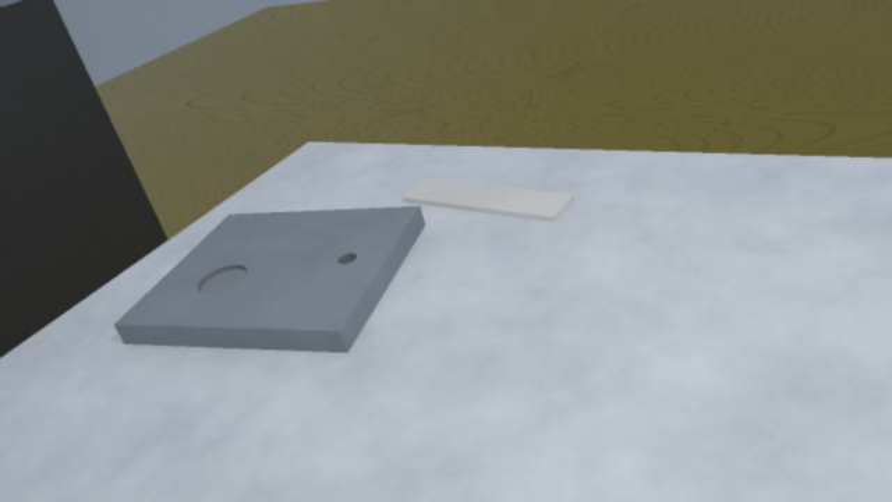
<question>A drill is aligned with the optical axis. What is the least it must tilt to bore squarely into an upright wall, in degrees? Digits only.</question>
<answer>30</answer>
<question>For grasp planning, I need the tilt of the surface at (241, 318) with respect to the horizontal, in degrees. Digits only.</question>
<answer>0</answer>
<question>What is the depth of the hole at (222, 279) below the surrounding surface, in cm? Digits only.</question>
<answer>0.4</answer>
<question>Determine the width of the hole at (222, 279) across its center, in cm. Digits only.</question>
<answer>3.6</answer>
